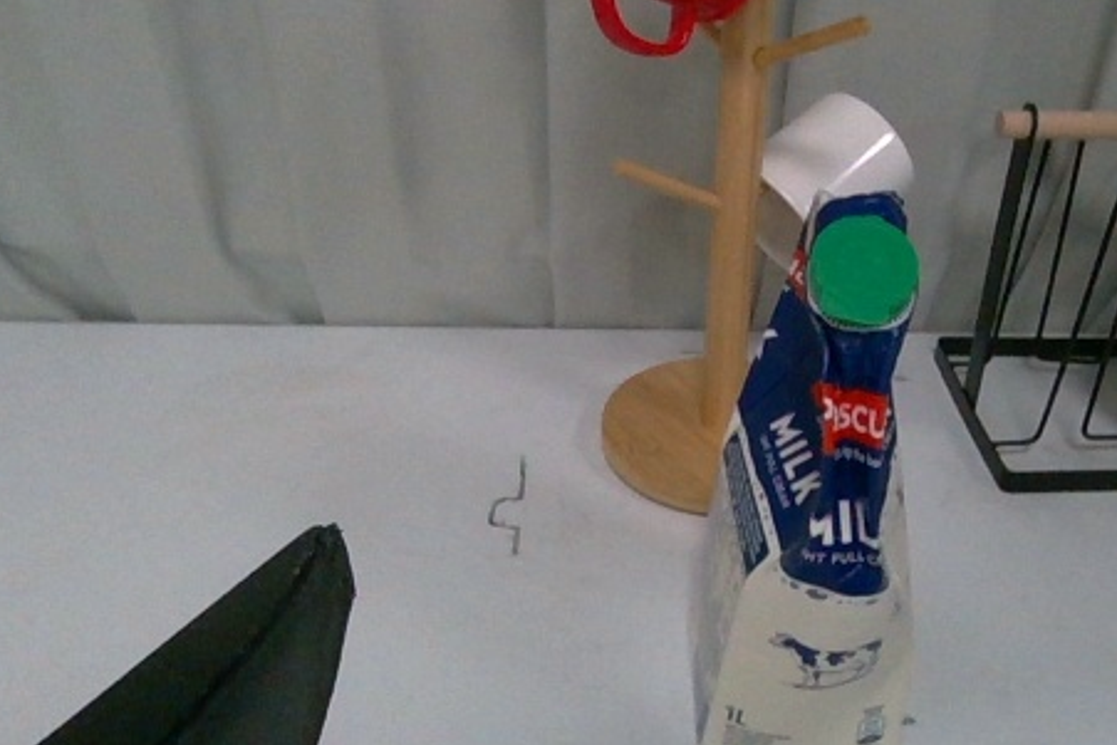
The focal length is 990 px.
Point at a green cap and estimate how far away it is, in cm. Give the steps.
Pixel: (860, 258)
Edges: (808, 271), (917, 271)
Size in the image = 917 - 808 = 109 px
True size ≈ 2.9 cm
Depth = focal length * true size / size in the image = 990 * 2.9 / 109 = 26.3 cm
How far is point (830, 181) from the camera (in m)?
0.455
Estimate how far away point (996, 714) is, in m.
0.392
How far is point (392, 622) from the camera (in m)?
0.427
